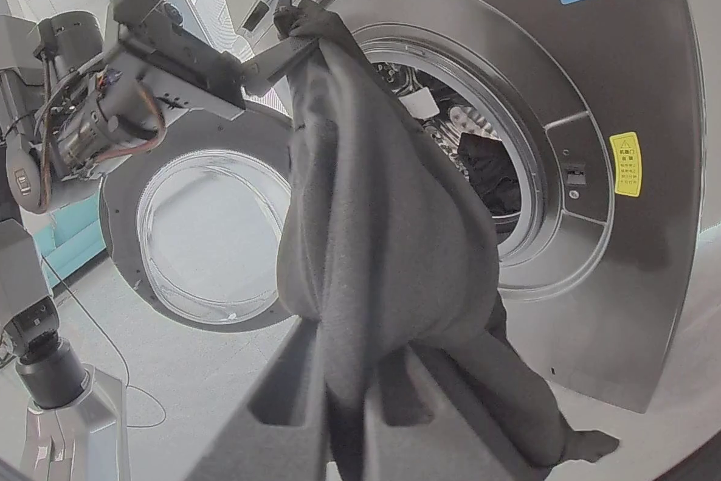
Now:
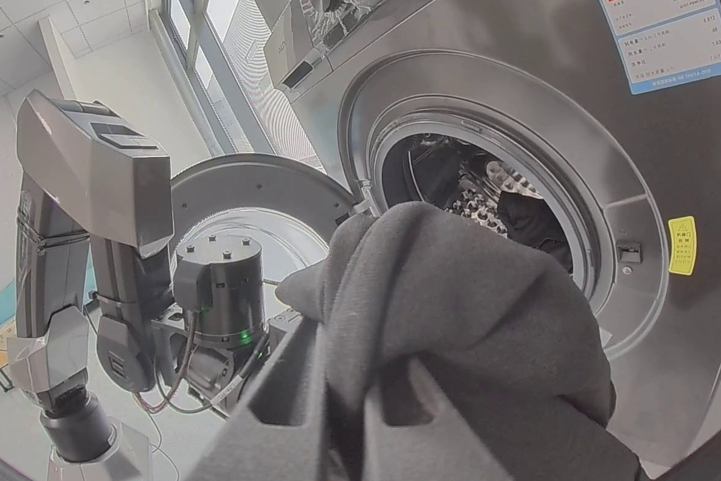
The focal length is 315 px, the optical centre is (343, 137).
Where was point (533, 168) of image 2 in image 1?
[476, 90]
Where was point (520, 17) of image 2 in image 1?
out of view
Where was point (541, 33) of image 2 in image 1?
out of view
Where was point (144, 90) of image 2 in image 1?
hidden
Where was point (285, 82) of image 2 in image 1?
[245, 25]
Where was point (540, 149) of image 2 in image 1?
[481, 70]
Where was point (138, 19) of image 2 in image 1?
out of view
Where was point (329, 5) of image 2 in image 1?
out of view
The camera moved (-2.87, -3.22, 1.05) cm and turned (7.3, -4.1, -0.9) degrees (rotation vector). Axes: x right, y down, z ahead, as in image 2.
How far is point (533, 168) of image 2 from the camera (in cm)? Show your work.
Match in image 1: (476, 90)
Lens distortion: too large to triangulate
Depth by eye ≈ 24.3 cm
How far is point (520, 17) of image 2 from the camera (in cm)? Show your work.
Match in image 1: out of view, so can't triangulate
Depth by eye ≈ 19.0 cm
